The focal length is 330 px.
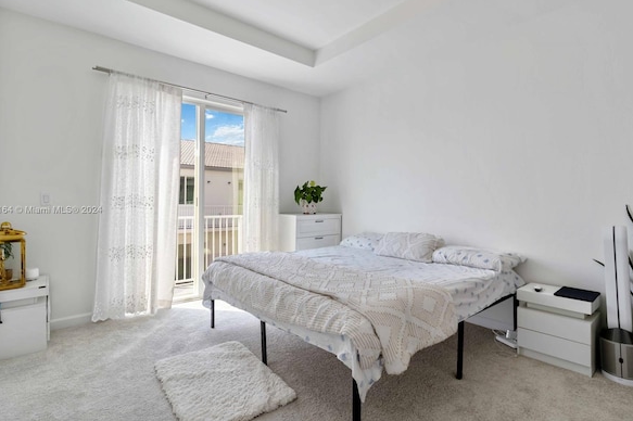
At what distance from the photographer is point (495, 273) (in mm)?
2597

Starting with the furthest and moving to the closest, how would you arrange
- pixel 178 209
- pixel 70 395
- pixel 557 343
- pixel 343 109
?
pixel 343 109 > pixel 178 209 > pixel 557 343 > pixel 70 395

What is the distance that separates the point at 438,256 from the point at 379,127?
73.5 inches

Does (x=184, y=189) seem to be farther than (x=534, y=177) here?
Yes

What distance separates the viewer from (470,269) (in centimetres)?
272

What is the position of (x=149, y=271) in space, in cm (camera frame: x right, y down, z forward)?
(-170, 62, 331)

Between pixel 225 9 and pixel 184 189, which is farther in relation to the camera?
pixel 184 189

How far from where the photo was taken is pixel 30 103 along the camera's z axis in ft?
9.11

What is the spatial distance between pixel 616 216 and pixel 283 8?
3.15 metres

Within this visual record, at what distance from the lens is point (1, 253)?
2.44 m

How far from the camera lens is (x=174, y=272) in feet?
11.5

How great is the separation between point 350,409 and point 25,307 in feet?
8.17

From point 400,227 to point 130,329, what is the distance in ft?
9.76

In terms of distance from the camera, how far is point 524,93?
294 cm

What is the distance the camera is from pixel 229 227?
14.7ft

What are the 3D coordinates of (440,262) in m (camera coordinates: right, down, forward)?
(1.13, 0.47, 3.03)

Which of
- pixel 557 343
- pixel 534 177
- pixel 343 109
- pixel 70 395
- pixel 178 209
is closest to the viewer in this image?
pixel 70 395

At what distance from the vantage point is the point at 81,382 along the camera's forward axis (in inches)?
80.9

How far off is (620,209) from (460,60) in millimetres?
1933

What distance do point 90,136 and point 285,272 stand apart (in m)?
2.36

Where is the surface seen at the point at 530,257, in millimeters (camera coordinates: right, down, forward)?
(1877, 415, 2925)

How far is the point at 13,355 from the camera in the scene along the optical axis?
93.5 inches

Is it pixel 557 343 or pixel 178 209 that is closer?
pixel 557 343
